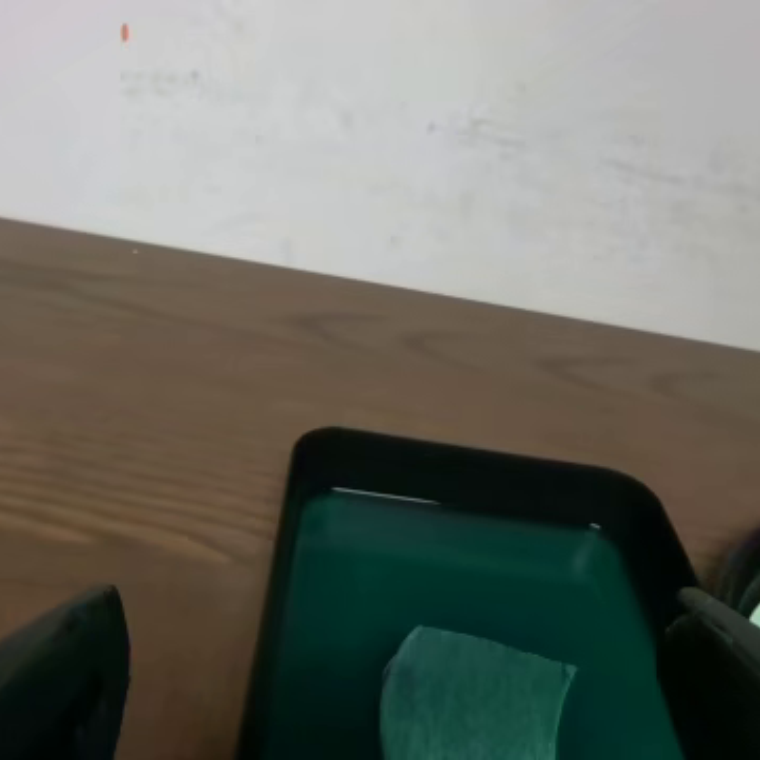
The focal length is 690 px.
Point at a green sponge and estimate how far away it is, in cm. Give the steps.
Pixel: (471, 693)
Opposite edges: (383, 693), (564, 693)
Size in pixels = 564 - 383 = 181 px
Real size ≈ 6.6 cm
Distance = focal length × real size / size in pixels = 690 × 6.6 / 181 = 25.2 cm
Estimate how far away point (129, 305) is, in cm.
49.8
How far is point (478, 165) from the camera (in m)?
0.558
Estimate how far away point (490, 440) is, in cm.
43.7
